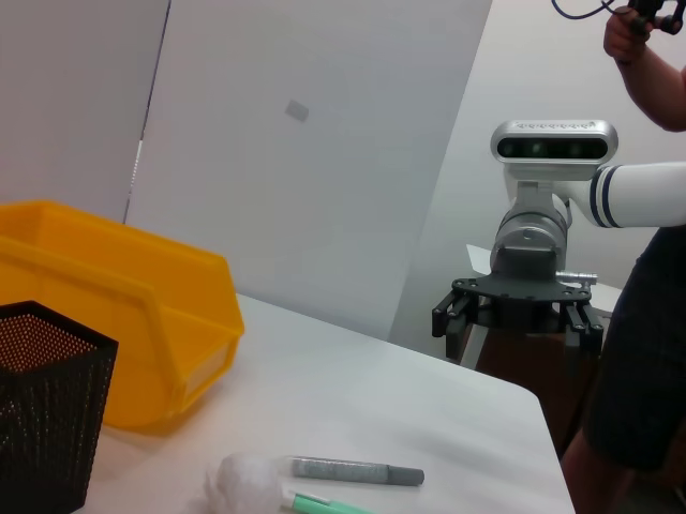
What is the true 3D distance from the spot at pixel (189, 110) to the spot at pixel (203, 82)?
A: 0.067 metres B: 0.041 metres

B: 0.041 metres

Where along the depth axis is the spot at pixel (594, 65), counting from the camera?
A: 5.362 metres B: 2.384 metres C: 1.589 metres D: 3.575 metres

B: 2.384 metres

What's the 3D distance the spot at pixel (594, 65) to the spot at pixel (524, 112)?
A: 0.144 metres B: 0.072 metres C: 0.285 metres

C: 0.285 metres

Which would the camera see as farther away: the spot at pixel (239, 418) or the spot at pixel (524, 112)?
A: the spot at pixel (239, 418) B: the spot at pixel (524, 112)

B: the spot at pixel (524, 112)

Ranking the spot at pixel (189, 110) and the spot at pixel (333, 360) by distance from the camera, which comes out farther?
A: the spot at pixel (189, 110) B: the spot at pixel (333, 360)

A: the spot at pixel (189, 110)

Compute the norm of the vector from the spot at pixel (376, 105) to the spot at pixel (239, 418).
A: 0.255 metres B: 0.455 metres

B: 0.455 metres

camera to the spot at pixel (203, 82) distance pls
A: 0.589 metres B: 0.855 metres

B: 0.855 metres

